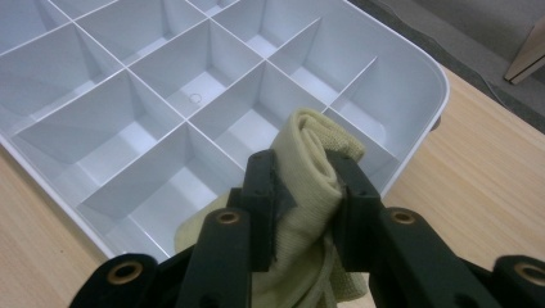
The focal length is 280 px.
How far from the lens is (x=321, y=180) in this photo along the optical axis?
0.262 feet

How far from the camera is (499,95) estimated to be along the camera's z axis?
1124 mm

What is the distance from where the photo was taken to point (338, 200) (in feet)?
0.26

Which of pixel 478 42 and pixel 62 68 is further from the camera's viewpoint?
pixel 478 42

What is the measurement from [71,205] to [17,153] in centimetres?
3.8

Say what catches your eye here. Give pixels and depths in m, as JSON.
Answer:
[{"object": "rolled cream cloth", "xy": [309, 168], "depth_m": 0.083}]

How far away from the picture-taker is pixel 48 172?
6.06 inches

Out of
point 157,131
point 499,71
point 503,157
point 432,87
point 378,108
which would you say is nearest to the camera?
point 432,87

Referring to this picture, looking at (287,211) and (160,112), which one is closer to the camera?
(287,211)

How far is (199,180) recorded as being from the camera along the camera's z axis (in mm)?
224

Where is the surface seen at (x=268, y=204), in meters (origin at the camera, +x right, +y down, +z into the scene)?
(-0.001, 0.013, 0.073)

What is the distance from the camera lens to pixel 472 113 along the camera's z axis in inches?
11.65

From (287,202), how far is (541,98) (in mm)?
1552

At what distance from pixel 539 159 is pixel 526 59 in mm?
1234

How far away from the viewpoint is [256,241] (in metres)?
0.07

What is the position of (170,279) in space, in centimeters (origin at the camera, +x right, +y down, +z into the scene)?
(-2.3, 2.8, 6.2)

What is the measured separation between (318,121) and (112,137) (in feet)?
0.63

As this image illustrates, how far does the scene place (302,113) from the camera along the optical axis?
10.4 cm
